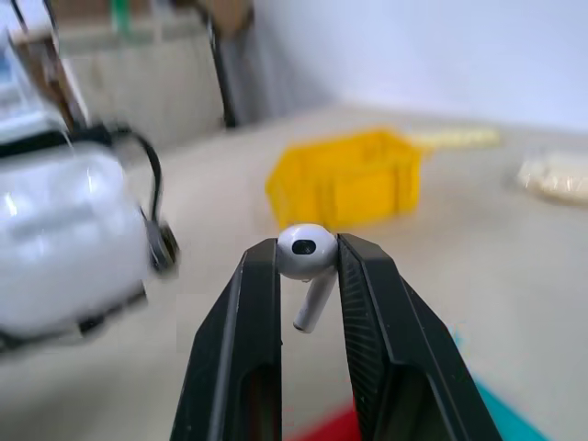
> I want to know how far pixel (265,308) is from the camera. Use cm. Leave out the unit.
6.7
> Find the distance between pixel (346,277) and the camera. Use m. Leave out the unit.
0.084
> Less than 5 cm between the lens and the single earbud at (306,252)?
No.
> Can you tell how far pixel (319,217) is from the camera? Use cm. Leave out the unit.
42.8
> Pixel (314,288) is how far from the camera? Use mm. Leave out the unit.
107
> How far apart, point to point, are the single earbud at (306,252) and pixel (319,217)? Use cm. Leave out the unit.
33.2
